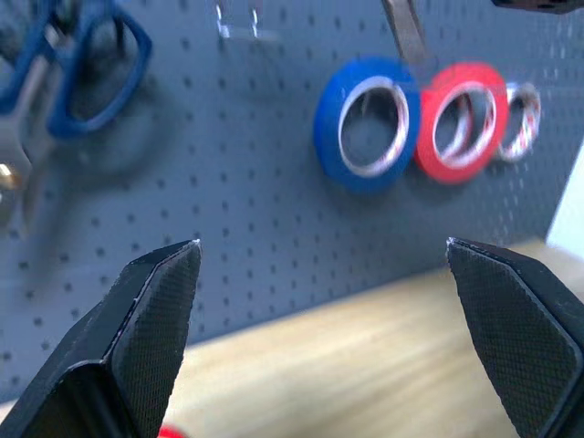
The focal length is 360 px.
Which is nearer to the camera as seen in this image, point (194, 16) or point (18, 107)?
point (18, 107)

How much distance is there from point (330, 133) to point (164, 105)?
130mm

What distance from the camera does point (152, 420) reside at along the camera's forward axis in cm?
6.9

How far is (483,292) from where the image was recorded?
0.09 m

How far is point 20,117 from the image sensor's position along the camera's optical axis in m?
0.20

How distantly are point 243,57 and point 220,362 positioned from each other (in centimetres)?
25.7

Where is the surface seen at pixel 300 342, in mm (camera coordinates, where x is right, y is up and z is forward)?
(11, -118, 346)

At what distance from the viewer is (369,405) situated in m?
0.29

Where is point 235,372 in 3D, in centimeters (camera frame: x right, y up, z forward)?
(-4.6, -13.3, 31.1)

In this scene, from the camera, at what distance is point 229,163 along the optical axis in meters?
0.29

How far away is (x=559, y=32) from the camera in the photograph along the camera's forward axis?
1.410ft

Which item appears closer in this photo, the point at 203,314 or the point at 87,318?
the point at 87,318

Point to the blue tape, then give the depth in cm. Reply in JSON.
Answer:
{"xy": [327, 138], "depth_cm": 29.8}

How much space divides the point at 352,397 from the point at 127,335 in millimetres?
277

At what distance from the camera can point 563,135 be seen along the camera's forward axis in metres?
0.52

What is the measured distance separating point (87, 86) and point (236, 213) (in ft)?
0.48

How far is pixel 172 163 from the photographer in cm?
27.5
